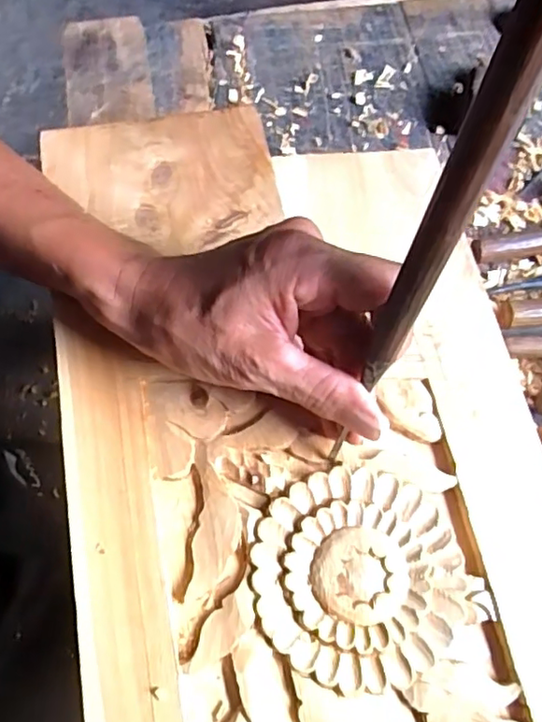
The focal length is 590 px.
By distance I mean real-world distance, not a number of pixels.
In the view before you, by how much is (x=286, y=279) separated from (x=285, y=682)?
0.192m

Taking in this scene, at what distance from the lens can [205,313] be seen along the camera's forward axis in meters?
0.265

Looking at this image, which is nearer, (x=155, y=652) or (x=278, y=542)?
(x=155, y=652)

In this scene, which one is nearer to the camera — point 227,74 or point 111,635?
point 111,635

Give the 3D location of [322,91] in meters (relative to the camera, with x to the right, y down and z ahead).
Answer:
(0.041, -0.223, 0.509)

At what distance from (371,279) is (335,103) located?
30.9 cm

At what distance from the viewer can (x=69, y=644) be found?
0.442m

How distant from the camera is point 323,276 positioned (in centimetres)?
25.6

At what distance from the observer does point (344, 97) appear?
508 mm

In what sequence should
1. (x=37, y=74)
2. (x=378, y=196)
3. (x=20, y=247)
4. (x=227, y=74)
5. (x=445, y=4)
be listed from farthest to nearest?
(x=37, y=74) → (x=445, y=4) → (x=227, y=74) → (x=378, y=196) → (x=20, y=247)

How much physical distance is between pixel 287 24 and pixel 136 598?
0.492 metres

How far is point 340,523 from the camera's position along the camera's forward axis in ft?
1.004

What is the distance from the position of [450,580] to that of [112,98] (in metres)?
0.441

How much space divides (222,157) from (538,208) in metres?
0.247

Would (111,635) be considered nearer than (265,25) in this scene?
Yes

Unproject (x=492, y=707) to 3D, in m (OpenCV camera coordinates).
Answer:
(0.105, 0.165, 0.280)

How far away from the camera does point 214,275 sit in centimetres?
26.7

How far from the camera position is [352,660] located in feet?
0.920

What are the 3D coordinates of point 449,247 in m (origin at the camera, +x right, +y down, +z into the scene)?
(0.062, -0.040, 0.218)

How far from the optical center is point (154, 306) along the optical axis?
275mm

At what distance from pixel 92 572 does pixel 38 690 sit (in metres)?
0.213

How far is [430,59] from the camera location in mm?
537

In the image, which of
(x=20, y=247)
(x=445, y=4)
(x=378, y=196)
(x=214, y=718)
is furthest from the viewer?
(x=445, y=4)
